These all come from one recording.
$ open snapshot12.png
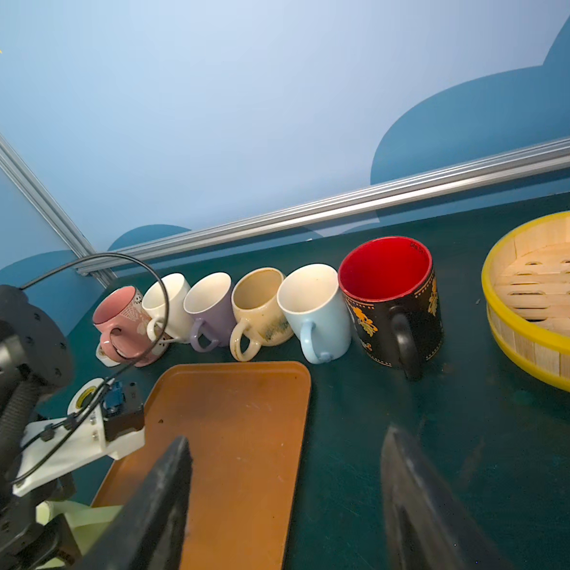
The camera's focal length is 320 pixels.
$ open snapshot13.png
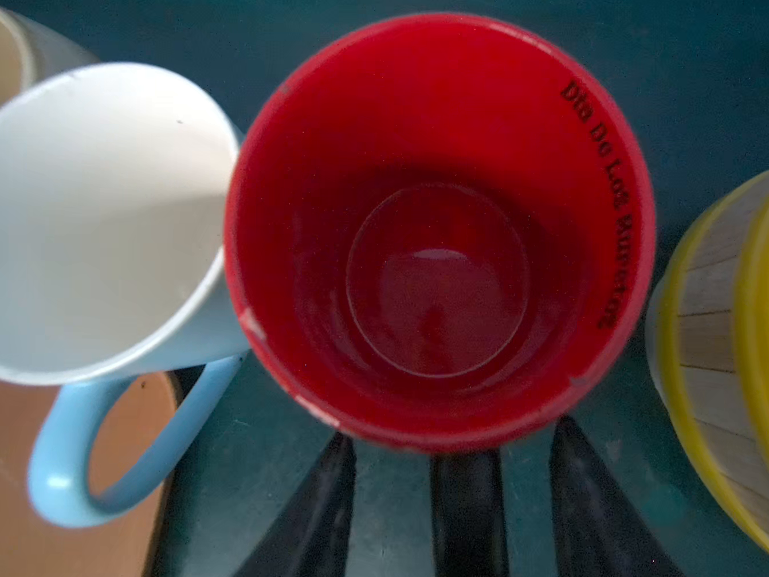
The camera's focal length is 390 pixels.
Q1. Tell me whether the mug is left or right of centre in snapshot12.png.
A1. right

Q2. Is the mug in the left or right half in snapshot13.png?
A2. left

